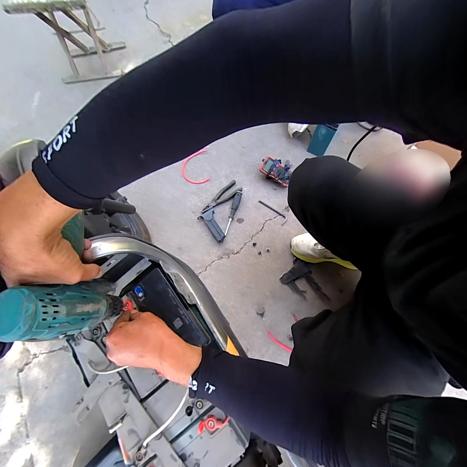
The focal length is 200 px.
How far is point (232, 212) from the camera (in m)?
0.78
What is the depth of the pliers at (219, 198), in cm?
82.1
